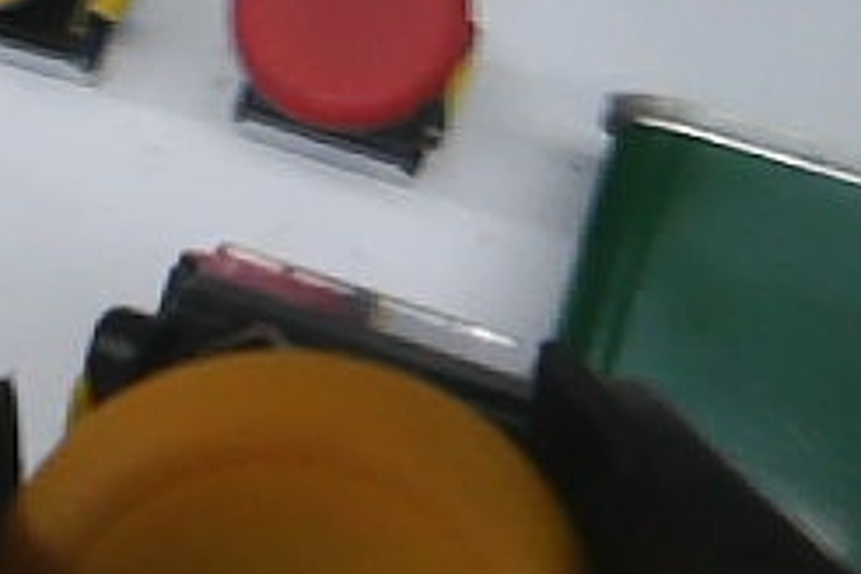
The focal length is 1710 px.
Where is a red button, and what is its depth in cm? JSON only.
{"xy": [355, 29], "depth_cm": 26.7}
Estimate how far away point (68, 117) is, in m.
0.343
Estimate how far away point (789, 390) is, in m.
0.259
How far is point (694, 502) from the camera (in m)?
0.103
